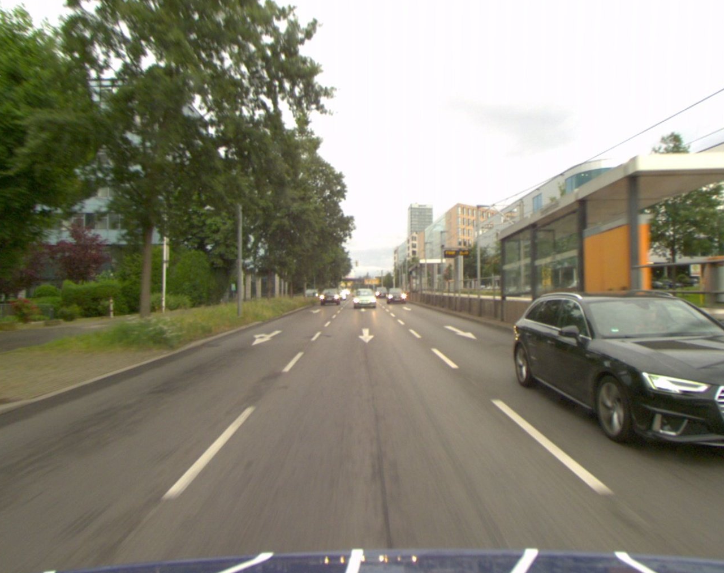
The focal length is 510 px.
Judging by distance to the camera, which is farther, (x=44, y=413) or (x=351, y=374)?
(x=351, y=374)

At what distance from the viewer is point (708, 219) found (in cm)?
3954

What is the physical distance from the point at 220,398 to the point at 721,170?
1000 centimetres

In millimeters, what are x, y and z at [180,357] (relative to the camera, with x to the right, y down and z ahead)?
(-4623, 1812, 13014)

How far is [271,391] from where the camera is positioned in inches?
337

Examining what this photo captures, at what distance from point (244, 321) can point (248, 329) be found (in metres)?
1.01

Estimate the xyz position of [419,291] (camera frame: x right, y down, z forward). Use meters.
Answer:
(5.55, 0.59, 50.11)

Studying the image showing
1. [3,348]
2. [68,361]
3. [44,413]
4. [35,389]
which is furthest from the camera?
[3,348]

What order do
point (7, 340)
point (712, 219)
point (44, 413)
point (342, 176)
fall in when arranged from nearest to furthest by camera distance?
point (44, 413)
point (7, 340)
point (712, 219)
point (342, 176)

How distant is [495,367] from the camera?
30.2 feet

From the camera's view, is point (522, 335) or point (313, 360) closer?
point (522, 335)

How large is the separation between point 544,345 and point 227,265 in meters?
39.2

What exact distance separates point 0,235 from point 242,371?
14071 millimetres

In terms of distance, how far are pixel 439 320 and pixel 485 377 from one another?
14.6 metres

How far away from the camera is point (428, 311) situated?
104ft

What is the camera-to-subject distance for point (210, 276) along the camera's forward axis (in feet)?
136

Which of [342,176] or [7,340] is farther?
[342,176]

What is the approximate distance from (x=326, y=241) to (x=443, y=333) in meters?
30.9

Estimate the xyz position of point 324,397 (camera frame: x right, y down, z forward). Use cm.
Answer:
(-58, 173, 800)

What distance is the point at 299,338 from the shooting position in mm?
17449

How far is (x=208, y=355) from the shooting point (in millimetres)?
13499

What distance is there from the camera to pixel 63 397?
8323 millimetres

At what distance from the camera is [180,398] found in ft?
26.8
